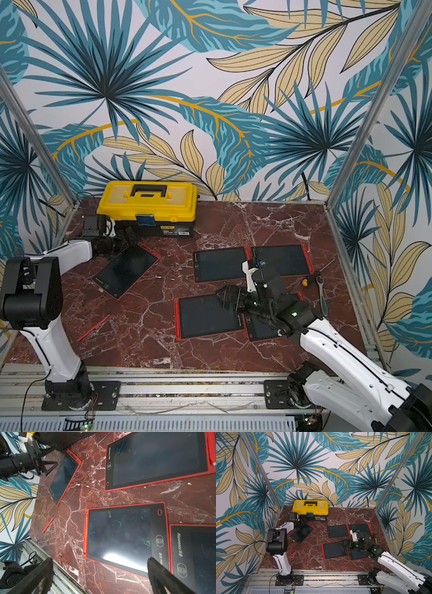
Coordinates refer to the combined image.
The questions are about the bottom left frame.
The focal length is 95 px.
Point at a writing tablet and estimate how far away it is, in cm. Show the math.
Pixel: (63, 479)
Opposite edges: (52, 497), (75, 455)
Apparent size = sqrt((75 - 52)^2 + (497 - 455)^2) = 48 px
True size: about 22.1 cm
Distance from the camera = focal length * true size / apparent size = 95 * 22.1 / 48 = 43.7 cm
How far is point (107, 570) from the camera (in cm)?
24.8
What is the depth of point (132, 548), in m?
0.21
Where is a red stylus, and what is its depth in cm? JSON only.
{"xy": [48, 525], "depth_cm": 47.0}
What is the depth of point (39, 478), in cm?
67.5
